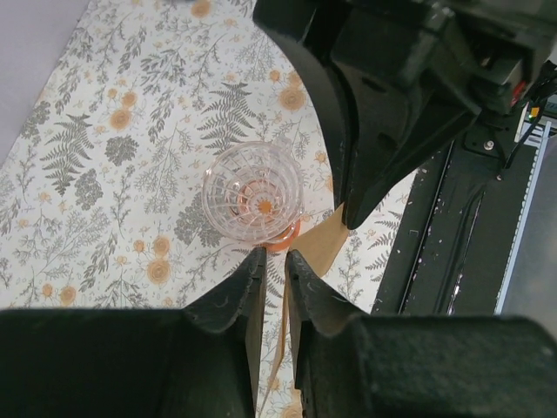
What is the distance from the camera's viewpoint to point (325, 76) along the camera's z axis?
10.0 centimetres

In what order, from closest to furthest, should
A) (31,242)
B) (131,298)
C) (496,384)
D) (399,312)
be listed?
(496,384) < (399,312) < (131,298) < (31,242)

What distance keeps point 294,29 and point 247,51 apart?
58.6 cm

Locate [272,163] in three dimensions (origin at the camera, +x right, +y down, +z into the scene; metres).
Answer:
(-0.007, -0.053, 0.367)

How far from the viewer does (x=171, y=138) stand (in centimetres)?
59.5

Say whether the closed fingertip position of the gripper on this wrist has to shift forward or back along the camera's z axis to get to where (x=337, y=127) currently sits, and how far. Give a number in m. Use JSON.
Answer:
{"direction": "back", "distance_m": 0.022}

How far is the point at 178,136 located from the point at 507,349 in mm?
615

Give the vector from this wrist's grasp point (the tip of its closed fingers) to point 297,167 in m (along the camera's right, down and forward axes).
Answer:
(0.020, -0.065, 0.199)

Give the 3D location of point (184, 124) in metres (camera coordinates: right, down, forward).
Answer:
(-0.168, -0.156, 0.599)

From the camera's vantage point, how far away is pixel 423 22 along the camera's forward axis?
6.8 centimetres

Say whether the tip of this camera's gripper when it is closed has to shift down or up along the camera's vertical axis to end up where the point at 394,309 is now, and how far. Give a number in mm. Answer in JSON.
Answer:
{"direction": "down", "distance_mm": 126}

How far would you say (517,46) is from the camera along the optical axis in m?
0.096

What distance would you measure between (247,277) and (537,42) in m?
0.104

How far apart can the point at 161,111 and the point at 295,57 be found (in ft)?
1.860

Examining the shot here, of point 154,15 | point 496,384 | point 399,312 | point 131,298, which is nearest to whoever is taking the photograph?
point 496,384

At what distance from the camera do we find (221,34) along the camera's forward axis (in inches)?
24.73

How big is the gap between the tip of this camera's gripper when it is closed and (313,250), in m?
0.040

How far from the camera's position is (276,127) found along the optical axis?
1.899 feet

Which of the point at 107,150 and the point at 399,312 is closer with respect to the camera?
the point at 399,312

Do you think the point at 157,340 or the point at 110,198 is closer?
the point at 157,340

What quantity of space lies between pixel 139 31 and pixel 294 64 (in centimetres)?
67.4

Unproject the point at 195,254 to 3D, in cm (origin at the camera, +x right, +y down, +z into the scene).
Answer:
(-13.7, 6.9, 54.9)

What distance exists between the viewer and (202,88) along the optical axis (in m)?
0.609

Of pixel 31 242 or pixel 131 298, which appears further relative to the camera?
pixel 31 242

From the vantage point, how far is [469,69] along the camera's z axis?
0.330 ft

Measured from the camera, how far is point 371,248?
1.714 feet

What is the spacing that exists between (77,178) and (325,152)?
0.439m
